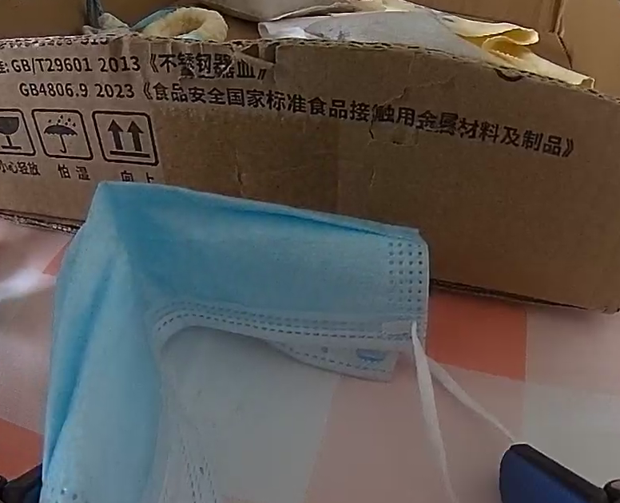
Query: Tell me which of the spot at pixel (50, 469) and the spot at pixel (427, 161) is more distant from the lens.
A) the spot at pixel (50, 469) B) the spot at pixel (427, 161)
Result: B
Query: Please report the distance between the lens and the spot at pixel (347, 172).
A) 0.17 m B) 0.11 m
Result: A
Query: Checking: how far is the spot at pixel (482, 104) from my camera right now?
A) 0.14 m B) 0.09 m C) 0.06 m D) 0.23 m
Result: A
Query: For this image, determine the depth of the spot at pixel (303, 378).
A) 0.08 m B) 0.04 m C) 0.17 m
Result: C
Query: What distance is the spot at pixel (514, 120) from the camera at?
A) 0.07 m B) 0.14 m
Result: B
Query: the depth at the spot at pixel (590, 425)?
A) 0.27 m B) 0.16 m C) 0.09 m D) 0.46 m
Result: B
